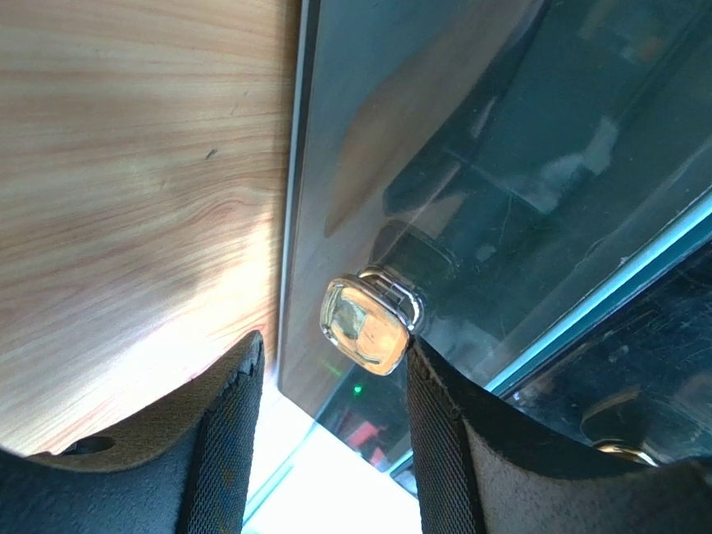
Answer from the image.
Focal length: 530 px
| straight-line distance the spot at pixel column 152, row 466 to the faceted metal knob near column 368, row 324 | 9.0 cm |
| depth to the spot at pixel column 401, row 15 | 9.5 cm |
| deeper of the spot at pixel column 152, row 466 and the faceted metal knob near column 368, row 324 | The faceted metal knob near column 368, row 324 |
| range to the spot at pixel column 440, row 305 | 14.5 cm |
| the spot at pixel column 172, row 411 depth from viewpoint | 8.8 cm |
